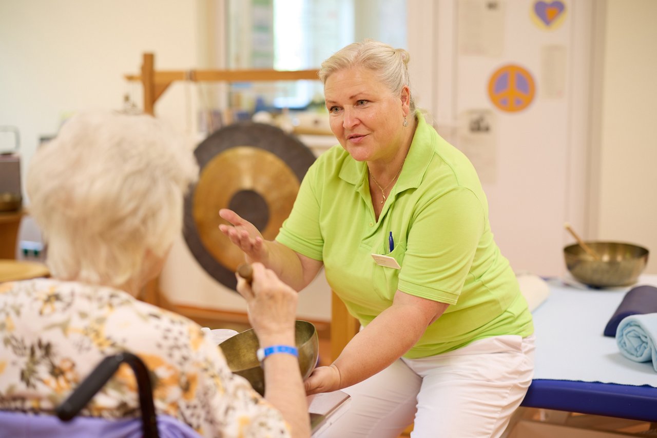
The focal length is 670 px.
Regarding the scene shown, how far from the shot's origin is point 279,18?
3.69 m

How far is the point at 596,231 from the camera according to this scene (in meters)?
3.15

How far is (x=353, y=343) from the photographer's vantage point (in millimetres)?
1319

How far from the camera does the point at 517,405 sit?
5.08 ft

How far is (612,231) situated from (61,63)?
10.6 ft

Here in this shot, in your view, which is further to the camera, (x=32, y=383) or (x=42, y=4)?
(x=42, y=4)

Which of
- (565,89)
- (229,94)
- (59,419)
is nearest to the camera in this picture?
(59,419)

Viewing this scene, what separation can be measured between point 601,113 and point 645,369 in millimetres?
1726

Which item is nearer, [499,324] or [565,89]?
[499,324]

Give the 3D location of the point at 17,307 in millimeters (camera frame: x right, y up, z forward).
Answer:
(-405, -115, 871)

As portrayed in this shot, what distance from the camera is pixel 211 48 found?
3.79 meters

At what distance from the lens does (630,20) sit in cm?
296

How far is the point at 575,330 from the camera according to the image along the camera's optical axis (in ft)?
6.31

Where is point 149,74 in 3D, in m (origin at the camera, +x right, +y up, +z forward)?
(-0.86, 0.69, 3.20)

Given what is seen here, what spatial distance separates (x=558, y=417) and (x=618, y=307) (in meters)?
0.41

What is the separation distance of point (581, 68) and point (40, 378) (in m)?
2.93

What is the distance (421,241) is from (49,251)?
2.41 feet

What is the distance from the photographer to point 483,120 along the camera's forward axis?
10.8ft

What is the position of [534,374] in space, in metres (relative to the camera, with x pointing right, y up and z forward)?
(0.50, -0.38, 1.62)

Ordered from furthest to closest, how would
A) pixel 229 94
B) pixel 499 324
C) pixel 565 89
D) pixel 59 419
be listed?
pixel 229 94, pixel 565 89, pixel 499 324, pixel 59 419

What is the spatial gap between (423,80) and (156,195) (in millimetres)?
2614

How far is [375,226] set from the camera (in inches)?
59.4

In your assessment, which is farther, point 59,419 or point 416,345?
point 416,345
